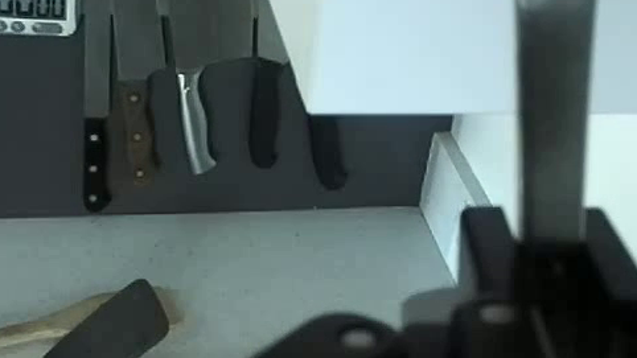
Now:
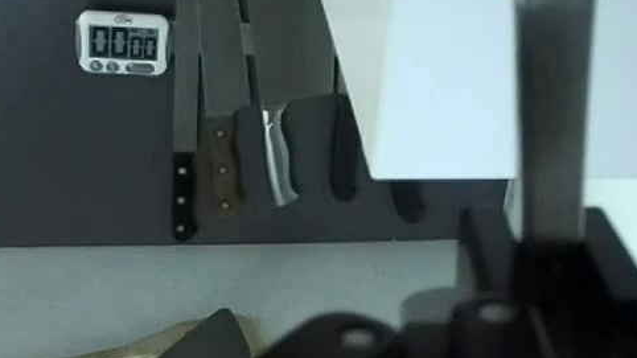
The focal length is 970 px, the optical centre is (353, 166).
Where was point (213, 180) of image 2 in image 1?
[127, 147]
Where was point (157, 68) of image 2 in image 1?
[66, 28]
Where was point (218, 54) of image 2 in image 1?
[131, 15]
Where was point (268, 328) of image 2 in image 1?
[186, 299]
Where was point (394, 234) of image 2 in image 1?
[315, 202]
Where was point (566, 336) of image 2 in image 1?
on the gripper
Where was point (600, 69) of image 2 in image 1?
out of view
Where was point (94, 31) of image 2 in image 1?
out of view
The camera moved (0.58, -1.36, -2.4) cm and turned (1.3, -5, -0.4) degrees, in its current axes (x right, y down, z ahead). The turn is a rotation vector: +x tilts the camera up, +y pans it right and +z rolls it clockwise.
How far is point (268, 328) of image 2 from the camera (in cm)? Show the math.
Same point in image 1: (186, 299)
Lens distortion: small
With the camera's turn undone = (186, 299) rotated by (-1.3, 5, 0.4) degrees = (271, 319)
Shift in y = 319 - 328 = -9 px, too small to triangulate
Depth by eye ≈ 98.5 cm
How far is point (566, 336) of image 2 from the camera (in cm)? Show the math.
Same point in image 1: it moves with the camera, so can't triangulate
Depth by eye ≈ 15.2 cm
